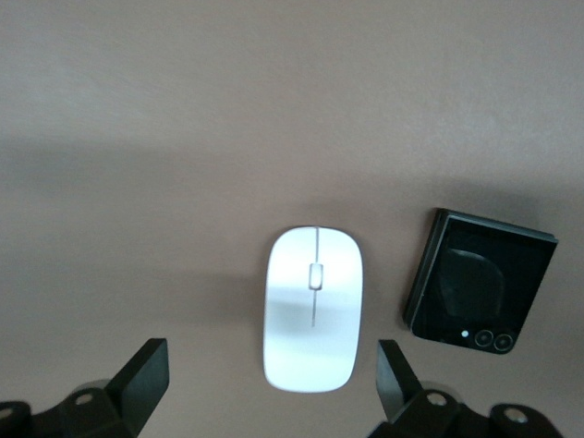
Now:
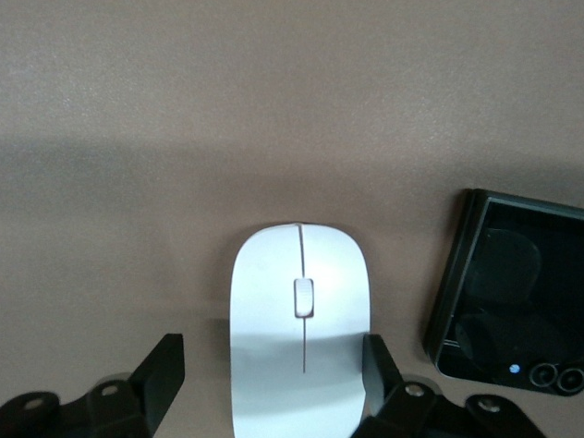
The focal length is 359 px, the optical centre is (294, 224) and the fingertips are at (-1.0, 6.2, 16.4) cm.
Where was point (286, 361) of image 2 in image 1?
[301, 317]
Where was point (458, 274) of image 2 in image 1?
[428, 267]
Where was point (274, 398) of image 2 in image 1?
[294, 343]
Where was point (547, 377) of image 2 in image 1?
[486, 340]
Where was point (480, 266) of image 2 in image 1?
[443, 262]
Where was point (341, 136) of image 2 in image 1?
[343, 154]
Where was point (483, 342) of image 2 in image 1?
[443, 314]
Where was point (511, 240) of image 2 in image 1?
[464, 246]
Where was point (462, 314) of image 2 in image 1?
[429, 294]
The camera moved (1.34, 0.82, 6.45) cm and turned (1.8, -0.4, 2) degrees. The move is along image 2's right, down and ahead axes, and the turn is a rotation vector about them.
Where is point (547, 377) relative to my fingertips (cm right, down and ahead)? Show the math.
Match in image 1: (486, 340)
Lens distortion: small
Without the rotation = (486, 340) rotated by (-1.8, 0.4, -2) degrees = (495, 346)
Parallax in x = 495 − 547 = -52 px
Pixels from centre = 495 − 294 = 201 px
Depth = (focal length × move right − pixels from centre × move ahead) ÷ parallax = (359 × 1.34 − 201 × 6.45) ÷ (-52) = (481.06 − 1296.45) ÷ (-52) = -815.39 ÷ (-52) = 15.7 cm
Right of the camera = (x − centre x) × depth ÷ focal length = (547 − 294) × 15.7 ÷ 359 = 11.1 cm
Down from the camera = (y − centre y) × depth ÷ focal length = (377 − 224) × 15.7 ÷ 359 = 6.7 cm
Offset = (right, down, depth) − fingertips = (11.1, 6.7, 15.7) − (-1.0, 6.2, 16.4) = (12.1, 0.5, -0.7) cm
Between the fingers? no
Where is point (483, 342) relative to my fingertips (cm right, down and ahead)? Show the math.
Match in image 1: (443, 314)
Lens distortion: small
Without the rotation = (443, 314) rotated by (-1.8, 0.4, -2) degrees = (450, 321)
Parallax in x = 450 − 483 = -33 px
Pixels from centre = 450 − 294 = 156 px
Depth = (focal length × move right − pixels from centre × move ahead) ÷ parallax = (359 × 1.34 − 156 × 6.45) ÷ (-33) = (481.06 − 1006.2) ÷ (-33) = -525.14 ÷ (-33) = 15.9 cm
Right of the camera = (x − centre x) × depth ÷ focal length = (483 − 294) × 15.9 ÷ 359 = 8.4 cm
Down from the camera = (y − centre y) × depth ÷ focal length = (342 − 224) × 15.9 ÷ 359 = 5.2 cm
Offset = (right, down, depth) − fingertips = (8.4, 5.2, 15.9) − (-1.0, 6.2, 16.4) = (9.4, -1.0, -0.5) cm
Between the fingers? no
